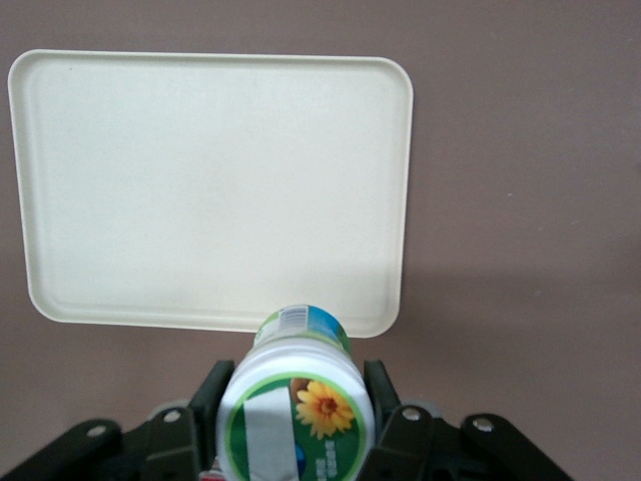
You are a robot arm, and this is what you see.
How far away does the tray at (199,180) sit from the point where this was shot?
A) 38.1cm
B) 53.5cm

A

Depth ordering question: the spot at pixel (290,405) in front of the spot at pixel (503,184) relative to the camera?
A) No
B) Yes

B

What's the 3D distance the tray at (199,180) to the spot at pixel (215,388)?
A) 44.8cm
B) 105.1cm
C) 68.6cm
D) 29.2cm

D

